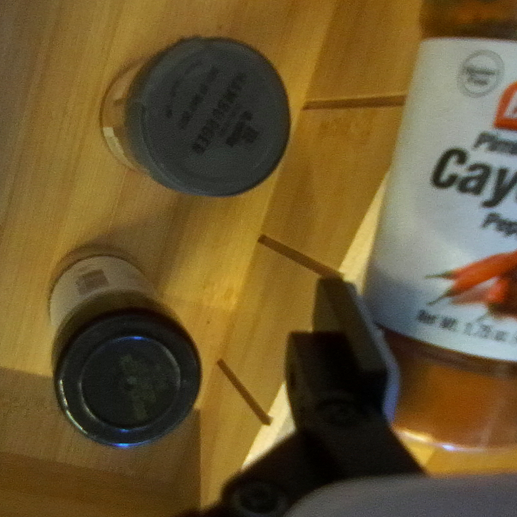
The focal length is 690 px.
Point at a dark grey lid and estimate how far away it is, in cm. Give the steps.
Location: (209, 112)
Opposite edges: (126, 117), (289, 117)
Size in pixels = 289 - 126 = 163 px
Real size ≈ 4.4 cm
Depth = focal length × real size / size in pixels = 690 × 4.4 / 163 = 18.6 cm
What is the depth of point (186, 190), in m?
0.190
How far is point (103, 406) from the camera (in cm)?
20.5
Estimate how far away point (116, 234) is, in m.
0.302
